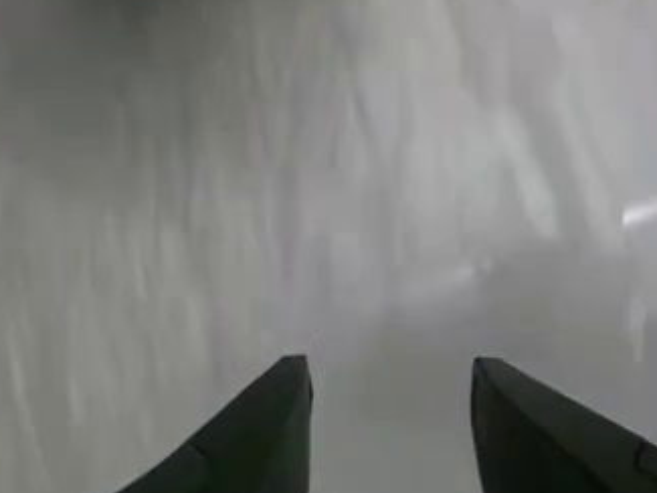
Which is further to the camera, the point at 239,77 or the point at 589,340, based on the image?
the point at 239,77

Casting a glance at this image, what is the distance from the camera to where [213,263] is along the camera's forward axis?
21.1 cm

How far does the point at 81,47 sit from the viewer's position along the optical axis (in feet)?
0.756

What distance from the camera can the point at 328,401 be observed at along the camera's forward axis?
197mm

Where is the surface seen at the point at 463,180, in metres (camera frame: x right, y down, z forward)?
(0.039, -0.019, 0.190)

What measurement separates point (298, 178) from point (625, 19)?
10.2 centimetres

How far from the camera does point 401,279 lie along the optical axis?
19.3 centimetres

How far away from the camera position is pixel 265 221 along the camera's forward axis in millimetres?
207

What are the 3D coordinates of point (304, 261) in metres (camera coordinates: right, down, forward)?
(-0.007, 0.005, 0.202)

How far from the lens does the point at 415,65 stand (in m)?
0.197

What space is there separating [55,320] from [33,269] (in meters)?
0.020

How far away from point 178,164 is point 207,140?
13 mm

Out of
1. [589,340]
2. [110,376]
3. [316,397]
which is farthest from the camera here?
[110,376]

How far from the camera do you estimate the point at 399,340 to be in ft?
0.631

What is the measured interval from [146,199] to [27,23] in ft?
0.270

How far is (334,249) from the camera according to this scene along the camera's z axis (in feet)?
0.655

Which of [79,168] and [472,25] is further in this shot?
[79,168]

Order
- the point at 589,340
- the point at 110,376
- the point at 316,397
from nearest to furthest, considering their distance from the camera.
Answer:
the point at 589,340
the point at 316,397
the point at 110,376

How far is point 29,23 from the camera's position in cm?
23.8

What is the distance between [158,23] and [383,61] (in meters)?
0.079

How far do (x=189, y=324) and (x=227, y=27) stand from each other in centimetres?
9.7

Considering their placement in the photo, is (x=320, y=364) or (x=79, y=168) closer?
(x=320, y=364)

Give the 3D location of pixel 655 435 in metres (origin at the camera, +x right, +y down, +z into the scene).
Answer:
(0.087, 0.050, 0.172)
